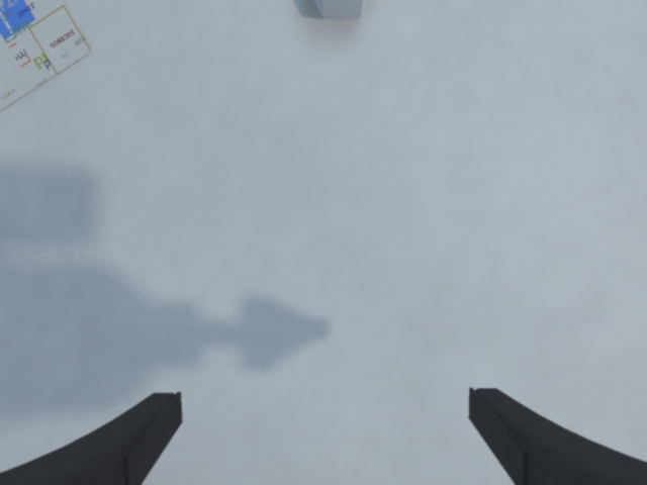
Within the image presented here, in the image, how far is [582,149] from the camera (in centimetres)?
14.8

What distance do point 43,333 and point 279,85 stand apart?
0.152 meters

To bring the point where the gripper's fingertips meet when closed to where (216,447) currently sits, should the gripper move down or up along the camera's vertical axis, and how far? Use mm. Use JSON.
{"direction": "down", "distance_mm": 52}

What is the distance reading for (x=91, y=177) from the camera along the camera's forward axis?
15.4 cm

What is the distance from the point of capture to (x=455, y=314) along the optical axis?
0.155 metres

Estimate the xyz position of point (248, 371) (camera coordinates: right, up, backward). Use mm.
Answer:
(-34, -58, -160)

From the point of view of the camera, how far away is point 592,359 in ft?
0.509

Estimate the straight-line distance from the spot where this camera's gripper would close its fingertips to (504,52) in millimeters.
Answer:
150

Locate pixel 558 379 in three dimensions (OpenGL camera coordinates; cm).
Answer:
(10.3, -6.0, -15.6)

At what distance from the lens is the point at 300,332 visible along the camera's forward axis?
0.518 feet

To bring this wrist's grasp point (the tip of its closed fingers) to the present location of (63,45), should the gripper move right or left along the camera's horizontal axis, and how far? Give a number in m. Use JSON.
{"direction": "left", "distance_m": 0.109}

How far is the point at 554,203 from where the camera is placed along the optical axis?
15.0cm

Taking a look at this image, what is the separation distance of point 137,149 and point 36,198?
0.165ft

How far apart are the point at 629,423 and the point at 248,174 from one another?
0.653ft

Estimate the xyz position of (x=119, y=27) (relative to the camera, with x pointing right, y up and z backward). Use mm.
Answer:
(-85, 89, -149)

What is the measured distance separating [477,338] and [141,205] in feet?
0.516

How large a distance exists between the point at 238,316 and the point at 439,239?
0.094m

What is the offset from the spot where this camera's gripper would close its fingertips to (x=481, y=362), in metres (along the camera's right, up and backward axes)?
(0.069, -0.011, -0.066)

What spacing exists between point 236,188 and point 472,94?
4.17 inches

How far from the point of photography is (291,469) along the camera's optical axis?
0.163 metres

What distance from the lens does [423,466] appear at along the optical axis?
0.530 feet

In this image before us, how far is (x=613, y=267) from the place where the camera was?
0.498 ft
